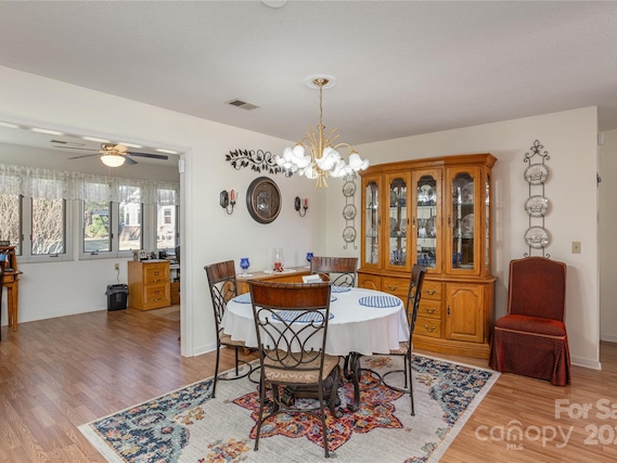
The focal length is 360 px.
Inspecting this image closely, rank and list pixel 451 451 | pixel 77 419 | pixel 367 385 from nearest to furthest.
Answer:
pixel 451 451 < pixel 77 419 < pixel 367 385

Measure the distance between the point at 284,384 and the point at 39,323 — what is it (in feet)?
15.7

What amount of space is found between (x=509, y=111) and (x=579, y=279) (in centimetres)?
181

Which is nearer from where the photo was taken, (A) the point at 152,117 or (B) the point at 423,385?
(B) the point at 423,385

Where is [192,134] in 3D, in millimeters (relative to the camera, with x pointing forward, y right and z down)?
(3923, -1231, -1029)

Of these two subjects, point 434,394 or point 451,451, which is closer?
point 451,451

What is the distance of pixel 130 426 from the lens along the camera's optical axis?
8.14ft

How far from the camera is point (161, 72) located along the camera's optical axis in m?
2.78

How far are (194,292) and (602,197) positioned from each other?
4.85 m

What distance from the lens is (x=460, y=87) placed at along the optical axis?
300 centimetres

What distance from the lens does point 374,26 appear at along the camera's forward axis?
6.95 ft

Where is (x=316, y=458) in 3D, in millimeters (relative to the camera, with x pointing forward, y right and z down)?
(2113, 46, 1315)

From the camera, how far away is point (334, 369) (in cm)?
251

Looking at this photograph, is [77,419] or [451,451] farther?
[77,419]

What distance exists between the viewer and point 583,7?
1902mm

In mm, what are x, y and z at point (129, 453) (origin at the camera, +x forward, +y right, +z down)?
(2184, -1052, 1311)

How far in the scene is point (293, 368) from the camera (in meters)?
2.20

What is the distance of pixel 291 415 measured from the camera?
2.58 m

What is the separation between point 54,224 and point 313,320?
5444 millimetres

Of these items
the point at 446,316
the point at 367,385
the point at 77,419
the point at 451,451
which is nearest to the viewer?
the point at 451,451

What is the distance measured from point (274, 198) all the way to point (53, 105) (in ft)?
8.18

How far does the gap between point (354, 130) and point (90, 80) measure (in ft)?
8.80

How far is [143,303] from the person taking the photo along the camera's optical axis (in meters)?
6.03
